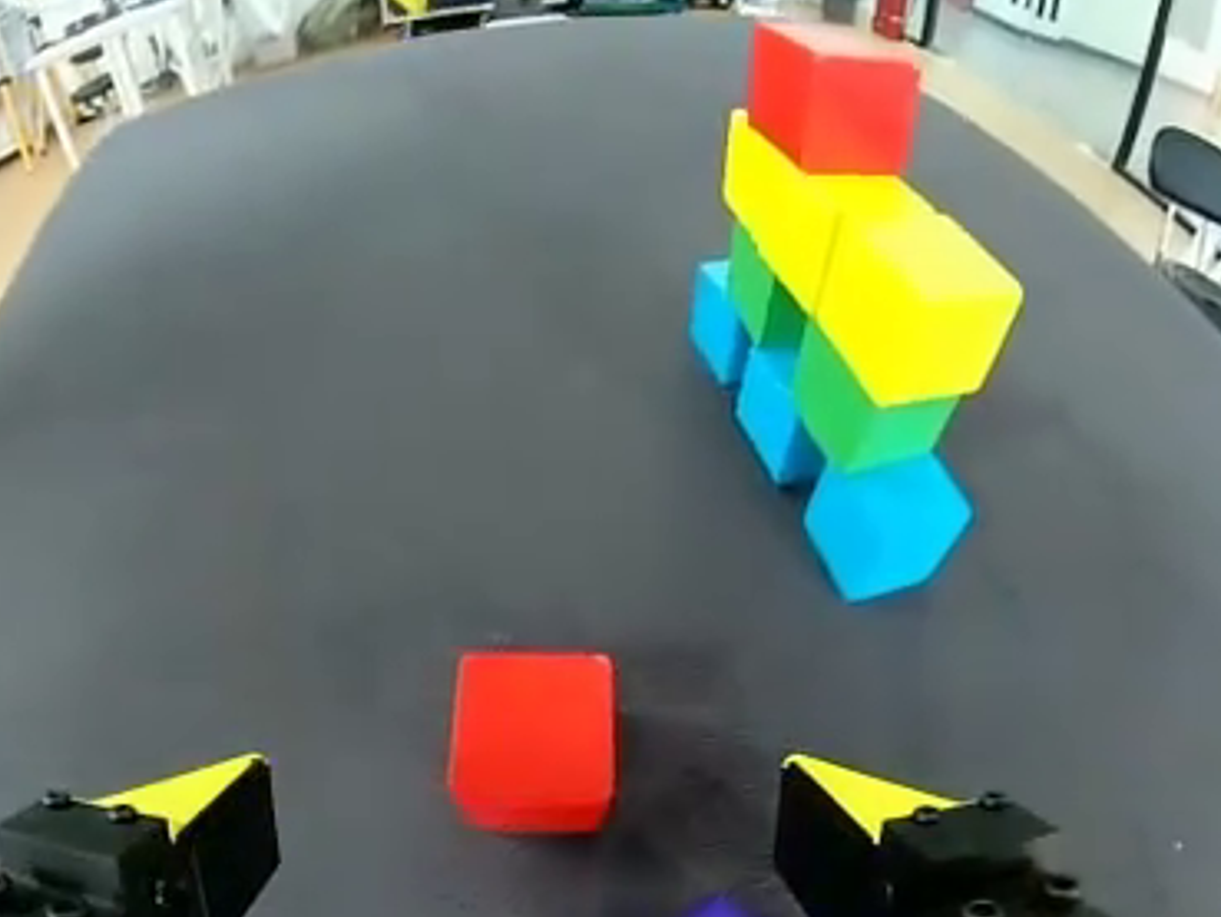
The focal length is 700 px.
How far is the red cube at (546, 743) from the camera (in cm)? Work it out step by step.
Physical size ≈ 3.0 cm
Endpoints: (451, 743), (613, 743)
Size in the image = 613 − 451 = 162 px
Distance from the camera = focal length × physical size ÷ size in the image = 700 × 3.0 ÷ 162 = 13.0 cm
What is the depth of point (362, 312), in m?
0.252
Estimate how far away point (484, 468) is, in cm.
20.2
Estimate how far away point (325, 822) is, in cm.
14.2
